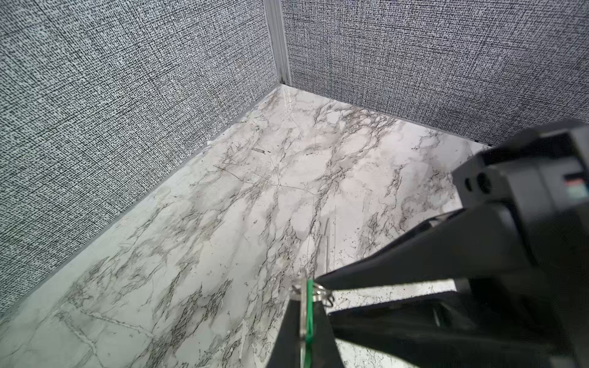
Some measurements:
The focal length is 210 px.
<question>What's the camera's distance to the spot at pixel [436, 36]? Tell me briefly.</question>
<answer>From the viewpoint of this photo, the spot at pixel [436, 36] is 0.483 meters away.</answer>
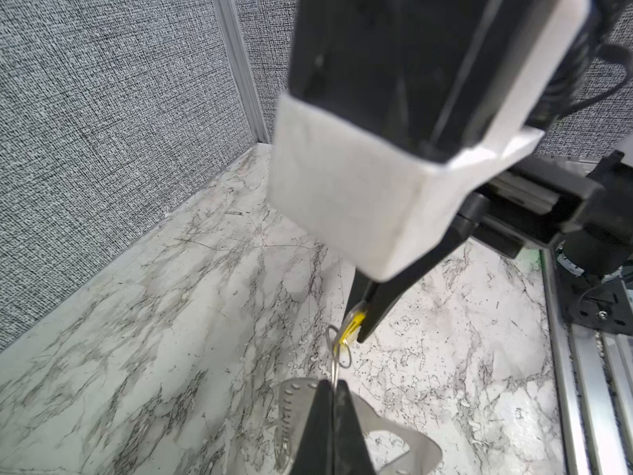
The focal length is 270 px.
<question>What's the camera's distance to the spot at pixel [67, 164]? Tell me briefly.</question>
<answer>From the viewpoint of this photo, the spot at pixel [67, 164] is 0.488 meters away.</answer>
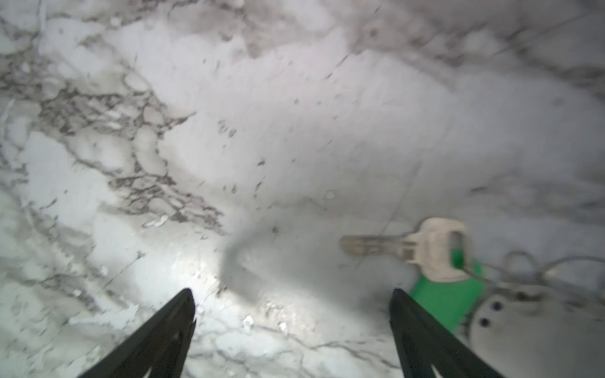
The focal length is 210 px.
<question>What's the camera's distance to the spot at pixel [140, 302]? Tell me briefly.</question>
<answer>From the viewpoint of this photo, the spot at pixel [140, 302] is 0.117 meters away.</answer>
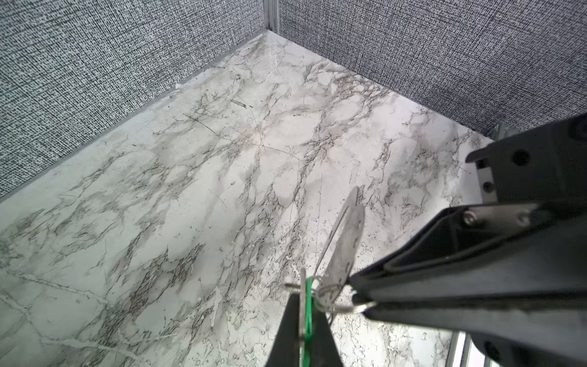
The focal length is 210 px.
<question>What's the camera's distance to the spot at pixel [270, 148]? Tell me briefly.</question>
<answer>From the viewpoint of this photo, the spot at pixel [270, 148] is 0.435 meters away.</answer>
